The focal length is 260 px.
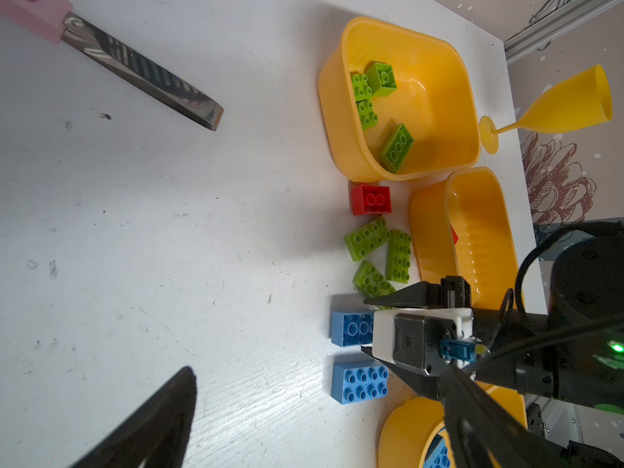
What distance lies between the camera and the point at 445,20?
48.4 centimetres

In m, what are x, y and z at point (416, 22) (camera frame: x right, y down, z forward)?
(0.176, -0.334, 0.432)

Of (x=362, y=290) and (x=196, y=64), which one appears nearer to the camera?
(x=196, y=64)

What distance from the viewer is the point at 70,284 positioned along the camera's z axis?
7.32 inches

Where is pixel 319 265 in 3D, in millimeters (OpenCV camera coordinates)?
(8, 32, 292)

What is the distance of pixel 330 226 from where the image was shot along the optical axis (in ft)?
0.998

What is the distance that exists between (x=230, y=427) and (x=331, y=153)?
0.275 meters

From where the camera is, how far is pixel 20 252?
0.572ft

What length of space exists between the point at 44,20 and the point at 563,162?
871mm

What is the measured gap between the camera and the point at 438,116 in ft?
1.356

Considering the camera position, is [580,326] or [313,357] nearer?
[580,326]

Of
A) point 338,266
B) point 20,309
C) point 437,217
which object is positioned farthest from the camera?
point 437,217

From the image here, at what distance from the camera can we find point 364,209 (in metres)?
0.318

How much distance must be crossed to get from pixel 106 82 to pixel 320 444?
0.361 meters

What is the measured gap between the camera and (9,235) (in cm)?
17.3

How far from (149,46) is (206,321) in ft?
0.730

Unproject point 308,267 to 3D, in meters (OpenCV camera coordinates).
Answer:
(-0.004, 0.033, 0.284)

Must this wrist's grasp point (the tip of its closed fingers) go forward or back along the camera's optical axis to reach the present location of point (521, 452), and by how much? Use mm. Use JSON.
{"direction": "back", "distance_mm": 35}

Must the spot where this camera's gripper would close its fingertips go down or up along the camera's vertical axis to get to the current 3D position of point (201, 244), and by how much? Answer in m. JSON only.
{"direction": "up", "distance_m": 0.041}

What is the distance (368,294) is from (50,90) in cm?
32.6

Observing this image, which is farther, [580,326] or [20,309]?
[20,309]

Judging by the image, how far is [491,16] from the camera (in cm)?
54.0

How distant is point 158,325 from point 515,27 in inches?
33.96

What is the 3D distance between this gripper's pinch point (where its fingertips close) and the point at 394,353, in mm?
94

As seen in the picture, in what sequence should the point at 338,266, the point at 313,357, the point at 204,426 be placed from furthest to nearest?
the point at 338,266 > the point at 313,357 > the point at 204,426

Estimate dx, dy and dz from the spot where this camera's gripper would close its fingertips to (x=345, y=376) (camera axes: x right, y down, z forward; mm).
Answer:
(33, 89, 180)

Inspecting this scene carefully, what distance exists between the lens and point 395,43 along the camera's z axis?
31.6 cm
